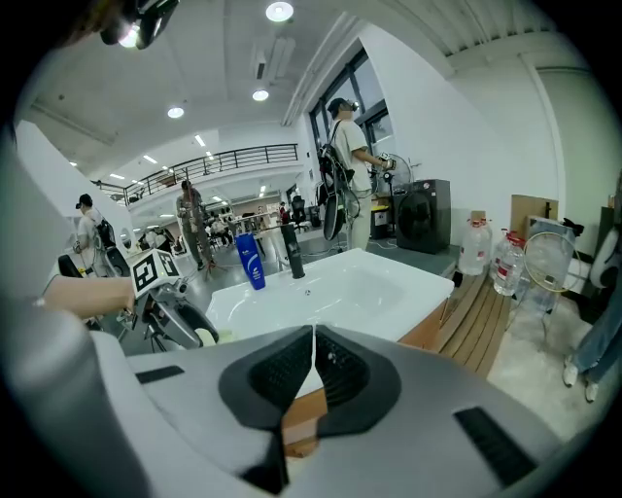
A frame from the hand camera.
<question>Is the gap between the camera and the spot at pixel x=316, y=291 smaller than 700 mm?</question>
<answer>Yep</answer>
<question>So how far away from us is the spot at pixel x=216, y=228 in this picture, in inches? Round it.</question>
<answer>Looks like 182 in.</answer>
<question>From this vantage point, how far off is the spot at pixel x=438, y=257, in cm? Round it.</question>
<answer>The camera is 140 cm from the spot at pixel x=438, y=257.</answer>
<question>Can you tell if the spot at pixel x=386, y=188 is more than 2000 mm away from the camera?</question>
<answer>Yep</answer>
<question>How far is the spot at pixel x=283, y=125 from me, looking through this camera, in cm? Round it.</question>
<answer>That's 495 cm.</answer>
